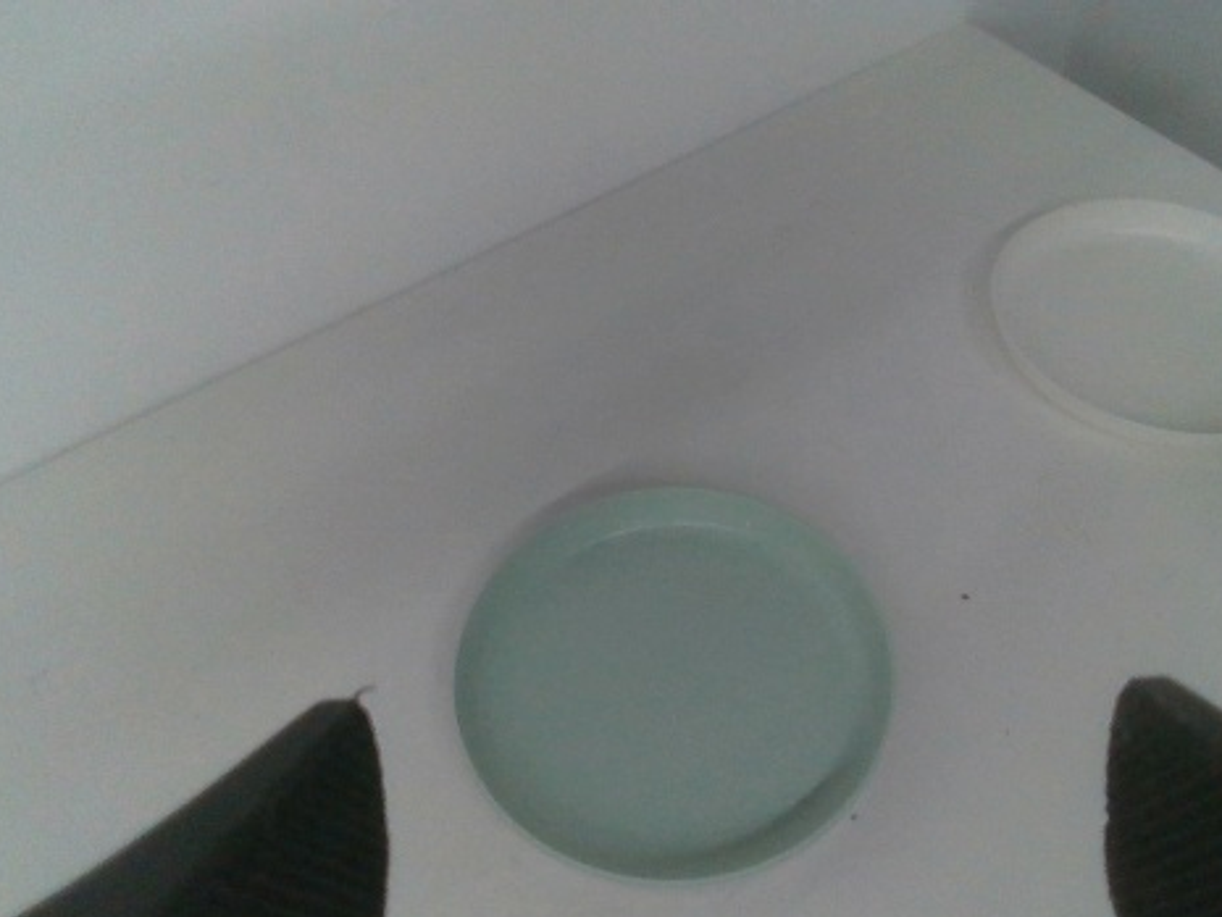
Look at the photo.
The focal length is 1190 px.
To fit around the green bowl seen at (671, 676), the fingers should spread nineteen centimetres.
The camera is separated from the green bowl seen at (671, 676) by fifty-four centimetres.
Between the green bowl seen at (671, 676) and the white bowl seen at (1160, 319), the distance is thirty-six centimetres.
